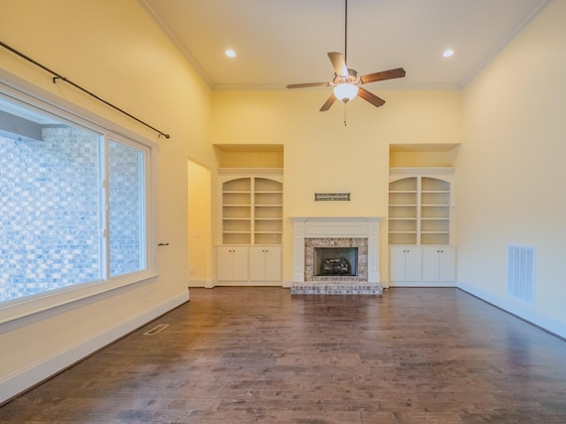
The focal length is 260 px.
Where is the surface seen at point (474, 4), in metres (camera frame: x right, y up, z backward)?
(2.41, 2.60, -3.11)

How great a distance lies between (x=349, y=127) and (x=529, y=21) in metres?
2.81

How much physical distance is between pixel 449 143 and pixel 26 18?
20.0 ft

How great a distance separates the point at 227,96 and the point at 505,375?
5.81 metres

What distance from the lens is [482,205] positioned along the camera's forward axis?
433cm

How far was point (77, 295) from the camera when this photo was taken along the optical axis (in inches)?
98.3

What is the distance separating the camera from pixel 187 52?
4211 millimetres

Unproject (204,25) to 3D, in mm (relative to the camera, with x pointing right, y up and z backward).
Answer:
(-1081, 2601, -3623)

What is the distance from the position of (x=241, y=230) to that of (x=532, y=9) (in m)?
5.66

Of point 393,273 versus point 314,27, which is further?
point 393,273

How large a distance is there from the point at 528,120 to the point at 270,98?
421 centimetres

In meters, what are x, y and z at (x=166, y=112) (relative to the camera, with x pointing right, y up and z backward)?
(-1.68, 1.45, -3.81)

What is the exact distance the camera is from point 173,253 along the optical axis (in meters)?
3.99

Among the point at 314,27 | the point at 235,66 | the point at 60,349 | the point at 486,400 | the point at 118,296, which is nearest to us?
the point at 486,400

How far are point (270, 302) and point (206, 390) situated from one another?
90.7 inches

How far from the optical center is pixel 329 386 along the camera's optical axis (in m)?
2.07

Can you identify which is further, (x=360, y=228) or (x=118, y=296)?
(x=360, y=228)

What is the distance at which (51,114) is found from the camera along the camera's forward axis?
230 centimetres

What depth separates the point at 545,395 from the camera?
6.25 ft

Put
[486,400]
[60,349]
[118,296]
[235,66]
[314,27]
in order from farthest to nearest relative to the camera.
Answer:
[235,66]
[314,27]
[118,296]
[60,349]
[486,400]

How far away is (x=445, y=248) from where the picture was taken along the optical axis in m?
5.12

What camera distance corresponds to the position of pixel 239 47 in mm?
4057

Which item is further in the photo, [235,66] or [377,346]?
[235,66]
